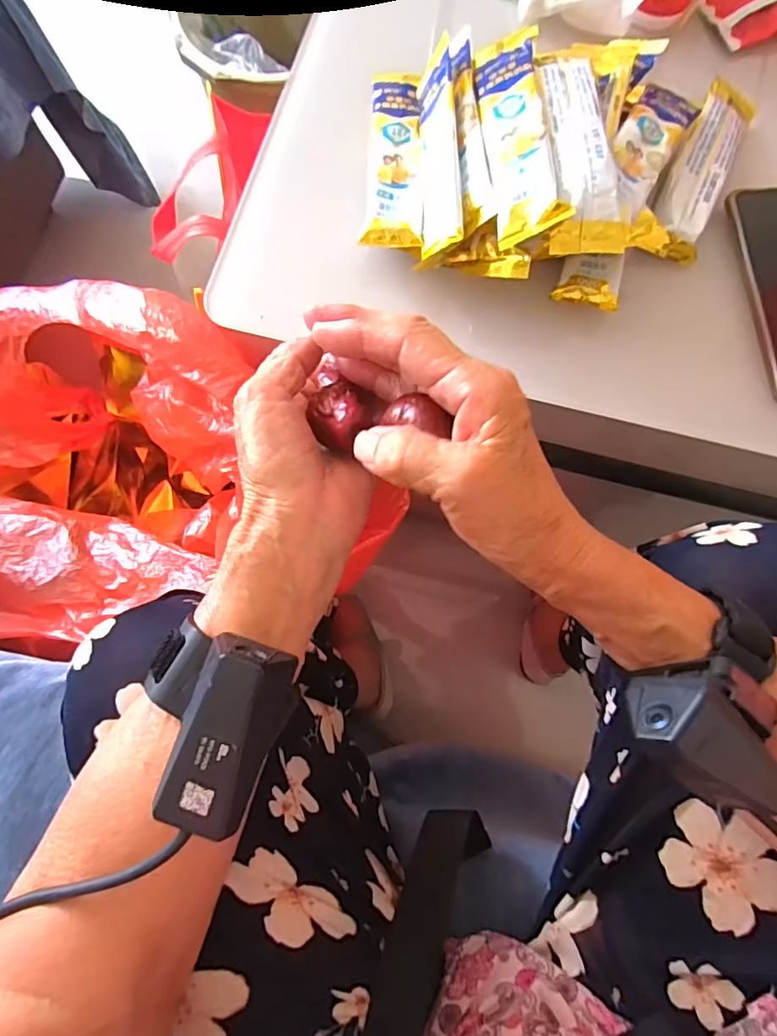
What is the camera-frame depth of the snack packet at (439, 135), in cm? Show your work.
Opposite edges: (439, 43), (443, 253)
True size across the line of sight: about 14.3 cm
Apparent size = sqrt((443 - 439)^2 + (253 - 43)^2) = 210 px
Focal length: about 520 px
Distance = focal length * true size / apparent size = 520 * 14.3 / 210 = 35.4 cm
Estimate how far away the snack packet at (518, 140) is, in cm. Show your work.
Opposite edges: (508, 37), (536, 236)
True size across the line of sight: about 12.9 cm
Apparent size = sqrt((536 - 508)^2 + (236 - 37)^2) = 201 px
Distance = focal length * true size / apparent size = 520 * 12.9 / 201 = 33.4 cm
